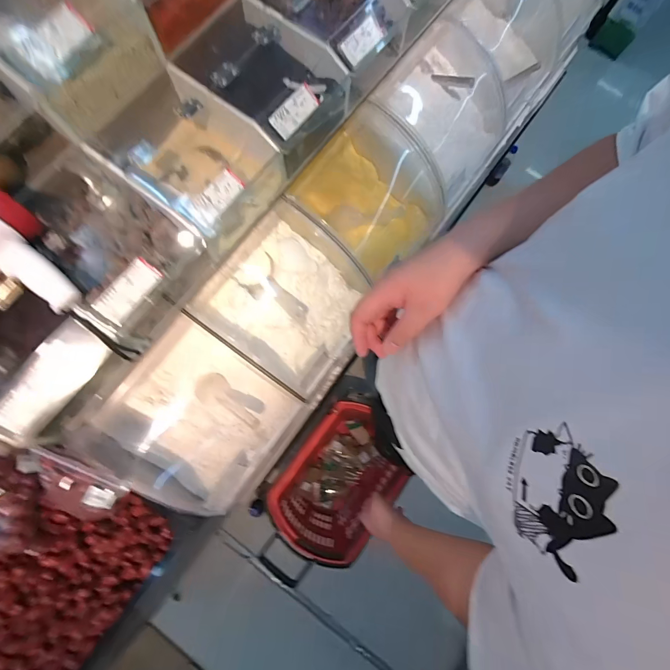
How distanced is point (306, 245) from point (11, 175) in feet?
1.66

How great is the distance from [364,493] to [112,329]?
1.15 m

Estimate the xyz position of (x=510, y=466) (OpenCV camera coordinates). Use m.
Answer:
(0.111, 0.083, 0.226)

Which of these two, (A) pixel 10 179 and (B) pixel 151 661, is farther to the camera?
(B) pixel 151 661

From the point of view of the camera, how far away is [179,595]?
4.508 feet

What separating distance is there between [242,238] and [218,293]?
0.12 m

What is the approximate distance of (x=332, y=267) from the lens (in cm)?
85.1

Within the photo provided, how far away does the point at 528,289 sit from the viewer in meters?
0.27

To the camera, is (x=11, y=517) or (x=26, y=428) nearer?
(x=26, y=428)

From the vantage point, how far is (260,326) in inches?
30.90

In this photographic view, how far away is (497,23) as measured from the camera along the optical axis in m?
1.05

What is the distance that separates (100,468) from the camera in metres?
0.55

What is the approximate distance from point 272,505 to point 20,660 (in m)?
0.64

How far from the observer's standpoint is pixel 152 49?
0.57m

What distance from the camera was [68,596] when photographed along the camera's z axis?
586 mm

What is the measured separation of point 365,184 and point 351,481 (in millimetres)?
1077

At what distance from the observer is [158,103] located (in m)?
0.64

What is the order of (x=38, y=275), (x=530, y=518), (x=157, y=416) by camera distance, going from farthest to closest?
(x=157, y=416)
(x=38, y=275)
(x=530, y=518)

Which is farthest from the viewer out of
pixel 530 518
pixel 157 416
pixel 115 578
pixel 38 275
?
pixel 157 416

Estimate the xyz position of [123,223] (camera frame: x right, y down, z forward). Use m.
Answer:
(-0.338, -0.179, 0.571)

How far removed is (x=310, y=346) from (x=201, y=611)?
4.331 ft

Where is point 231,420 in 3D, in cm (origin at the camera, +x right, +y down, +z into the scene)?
(-23.7, 19.6, 81.9)

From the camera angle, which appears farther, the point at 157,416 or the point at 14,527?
the point at 157,416
